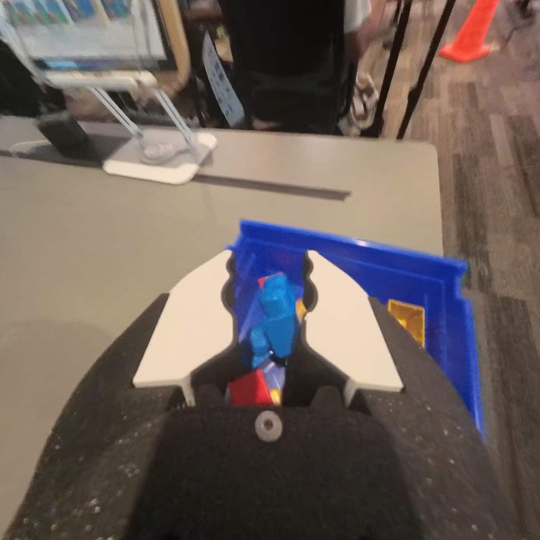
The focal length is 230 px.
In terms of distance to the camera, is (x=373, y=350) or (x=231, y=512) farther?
(x=373, y=350)

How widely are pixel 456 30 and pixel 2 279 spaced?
4070mm

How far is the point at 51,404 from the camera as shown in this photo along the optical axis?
0.270 m

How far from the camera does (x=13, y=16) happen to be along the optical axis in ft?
1.094

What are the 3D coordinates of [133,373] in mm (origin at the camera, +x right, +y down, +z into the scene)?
(-38, 29, 63)

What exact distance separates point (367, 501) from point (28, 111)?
307.5cm

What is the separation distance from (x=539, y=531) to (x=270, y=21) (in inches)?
72.91

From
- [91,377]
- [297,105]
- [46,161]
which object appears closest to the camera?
[91,377]

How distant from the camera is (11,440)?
255mm

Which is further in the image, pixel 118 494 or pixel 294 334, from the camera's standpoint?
pixel 294 334

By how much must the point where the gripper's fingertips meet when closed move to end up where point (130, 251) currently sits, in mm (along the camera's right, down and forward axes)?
(-234, -22, 236)

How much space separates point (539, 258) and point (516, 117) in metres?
1.225

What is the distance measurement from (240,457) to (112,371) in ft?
0.142

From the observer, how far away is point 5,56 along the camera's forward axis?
1629 millimetres

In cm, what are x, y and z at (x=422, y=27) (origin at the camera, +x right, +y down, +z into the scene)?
(170.9, -270.5, 253.3)

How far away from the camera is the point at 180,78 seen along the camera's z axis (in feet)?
1.073

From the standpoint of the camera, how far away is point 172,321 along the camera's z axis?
0.080 meters

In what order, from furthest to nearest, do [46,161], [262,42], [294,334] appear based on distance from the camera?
[262,42], [46,161], [294,334]

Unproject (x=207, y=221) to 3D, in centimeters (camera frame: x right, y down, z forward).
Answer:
(-10.9, -8.5, 39.4)

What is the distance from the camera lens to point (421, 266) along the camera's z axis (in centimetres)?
20.8

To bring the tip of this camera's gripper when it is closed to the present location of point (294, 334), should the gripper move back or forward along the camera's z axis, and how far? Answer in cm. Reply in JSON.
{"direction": "forward", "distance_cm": 5.7}

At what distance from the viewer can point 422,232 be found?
1.093 ft

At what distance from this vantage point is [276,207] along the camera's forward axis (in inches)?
15.43

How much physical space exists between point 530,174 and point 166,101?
1.946 meters

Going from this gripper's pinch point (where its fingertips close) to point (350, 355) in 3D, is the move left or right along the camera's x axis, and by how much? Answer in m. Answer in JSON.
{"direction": "right", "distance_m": 0.025}

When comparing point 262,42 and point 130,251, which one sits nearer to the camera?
point 130,251

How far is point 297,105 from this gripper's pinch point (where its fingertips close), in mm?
1249
